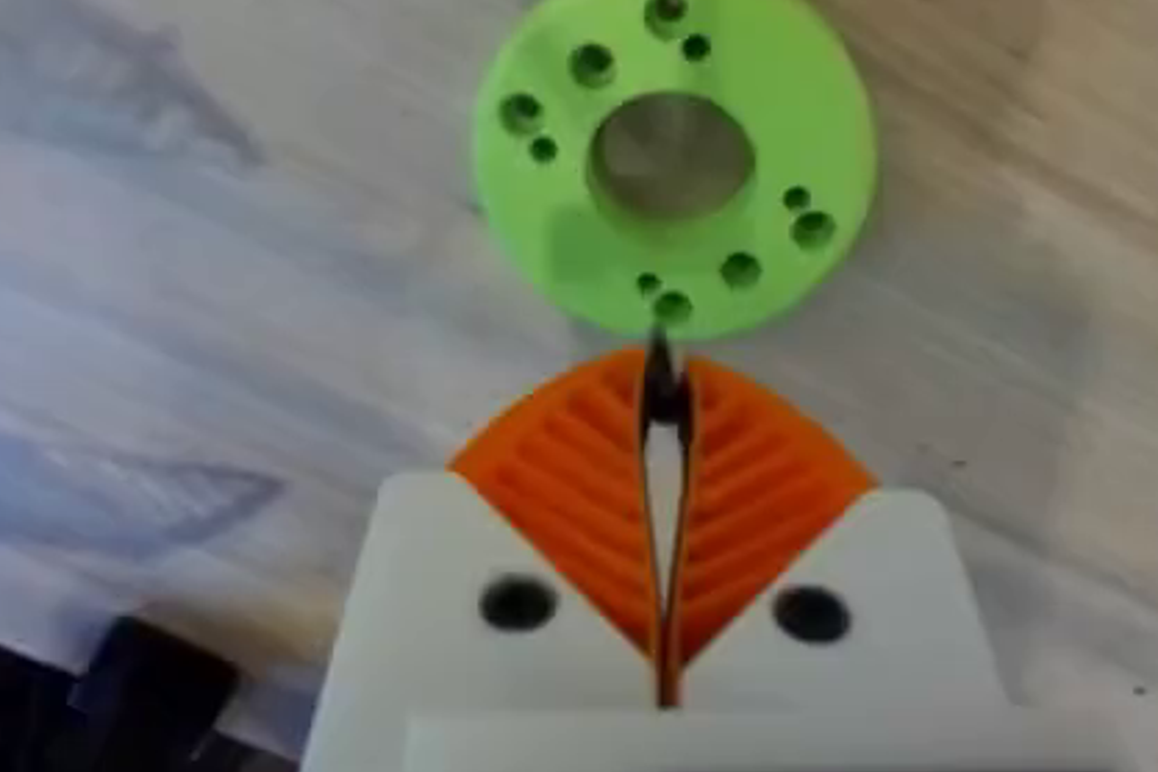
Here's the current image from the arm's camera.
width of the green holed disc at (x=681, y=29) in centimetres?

8.7 centimetres

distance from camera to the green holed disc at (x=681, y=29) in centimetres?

20.8 centimetres

